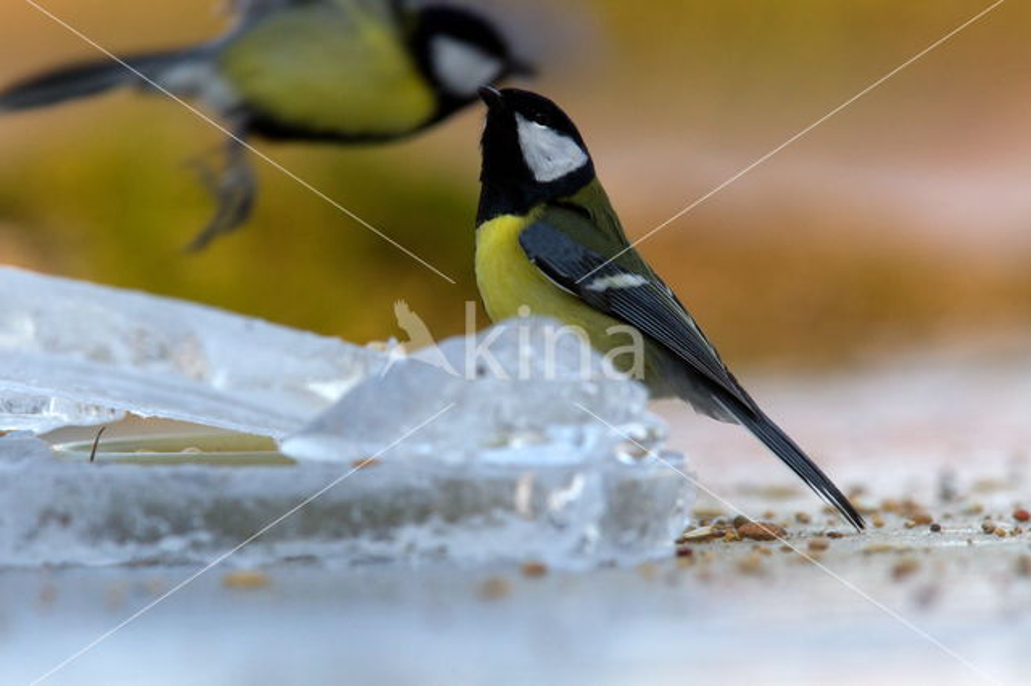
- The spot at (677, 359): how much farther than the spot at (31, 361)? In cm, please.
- Around 11.2 cm.
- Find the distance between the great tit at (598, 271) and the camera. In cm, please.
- Around 50.2 cm.
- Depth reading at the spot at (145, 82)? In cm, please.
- Around 69.4 cm.
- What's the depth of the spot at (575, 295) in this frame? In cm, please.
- Around 49.8 cm.
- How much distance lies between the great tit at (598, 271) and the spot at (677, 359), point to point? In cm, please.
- Around 3.1 cm.
